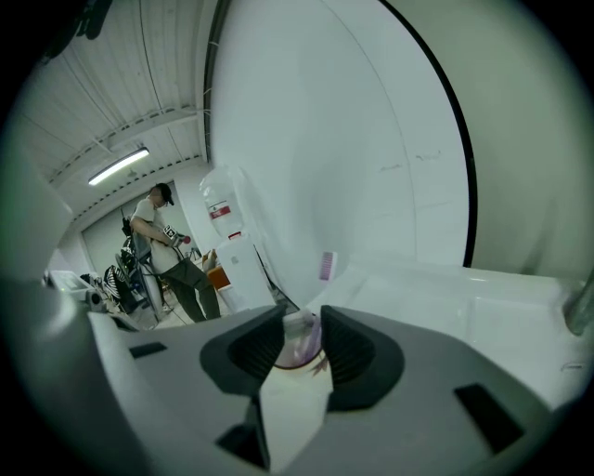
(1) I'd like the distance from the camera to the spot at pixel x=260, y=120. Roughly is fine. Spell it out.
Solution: Twenty inches.
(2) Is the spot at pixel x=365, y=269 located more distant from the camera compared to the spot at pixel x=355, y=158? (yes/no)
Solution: Yes.
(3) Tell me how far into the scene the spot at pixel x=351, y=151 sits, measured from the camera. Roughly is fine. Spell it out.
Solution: Eleven inches.
